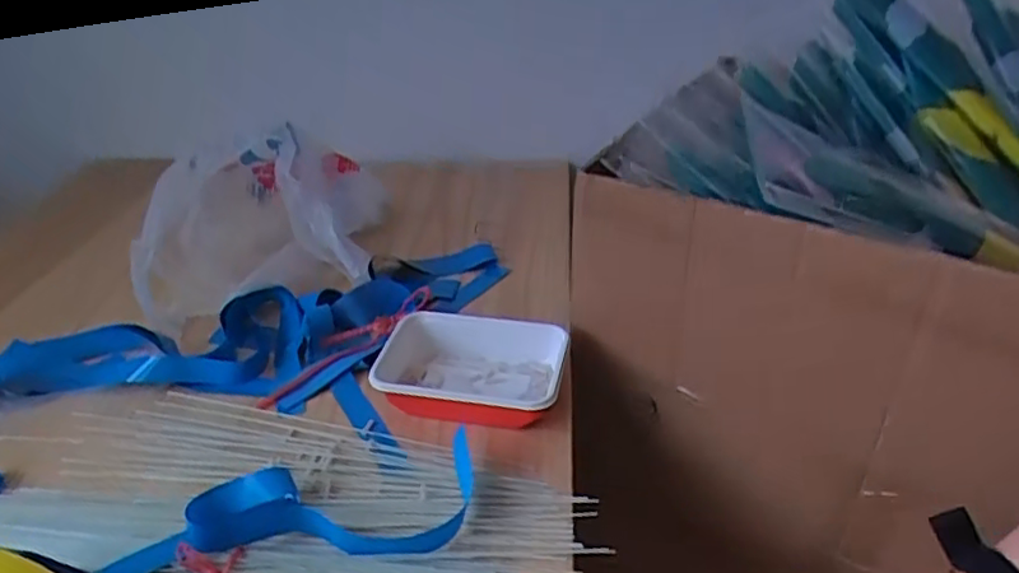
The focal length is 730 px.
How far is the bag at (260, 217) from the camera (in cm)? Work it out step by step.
Edges: (130, 273), (387, 195)
Actual size ≈ 30.1 cm
Size in the image = √((387 - 130)² + (273 - 195)²) = 269 px
Depth = focal length · actual size / size in the image = 730 · 30.1 / 269 = 81.7 cm
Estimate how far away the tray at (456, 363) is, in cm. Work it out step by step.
Edges: (373, 362), (561, 382)
Actual size ≈ 17.4 cm
Size in the image = √((561 - 373)² + (382 - 362)²) = 189 px
Depth = focal length · actual size / size in the image = 730 · 17.4 / 189 = 67.2 cm
